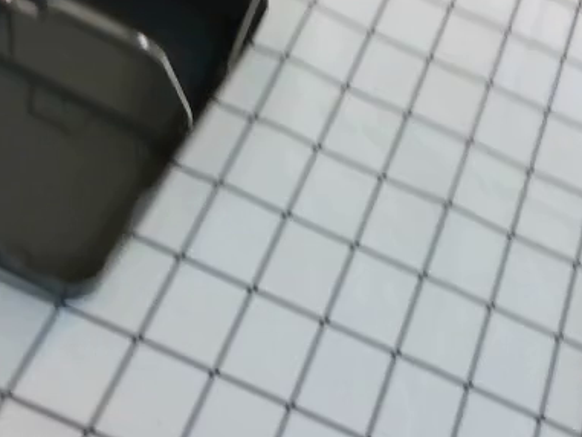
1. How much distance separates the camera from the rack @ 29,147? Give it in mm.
478 mm
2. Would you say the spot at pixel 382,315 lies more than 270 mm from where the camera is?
Yes
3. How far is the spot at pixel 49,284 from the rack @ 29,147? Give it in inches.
3.2 in
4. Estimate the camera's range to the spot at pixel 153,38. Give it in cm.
51.7 cm
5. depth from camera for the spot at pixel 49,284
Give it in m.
0.437 m
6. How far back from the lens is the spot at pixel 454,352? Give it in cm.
46.7 cm
